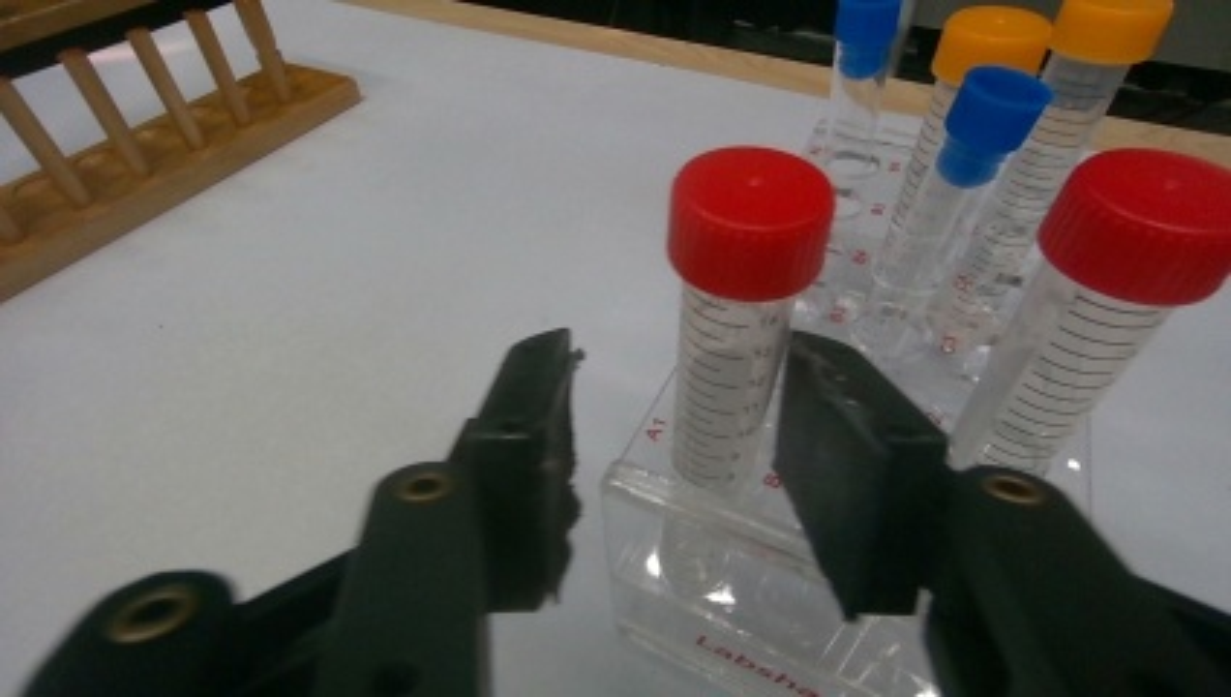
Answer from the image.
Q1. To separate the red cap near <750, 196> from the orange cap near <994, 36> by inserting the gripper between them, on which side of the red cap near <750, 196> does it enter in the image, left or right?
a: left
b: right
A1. b

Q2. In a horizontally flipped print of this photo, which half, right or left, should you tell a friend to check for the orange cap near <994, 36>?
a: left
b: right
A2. a

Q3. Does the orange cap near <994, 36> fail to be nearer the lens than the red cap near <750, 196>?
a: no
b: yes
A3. b

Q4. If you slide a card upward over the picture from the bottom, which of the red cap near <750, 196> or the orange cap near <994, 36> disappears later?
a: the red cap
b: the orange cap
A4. b

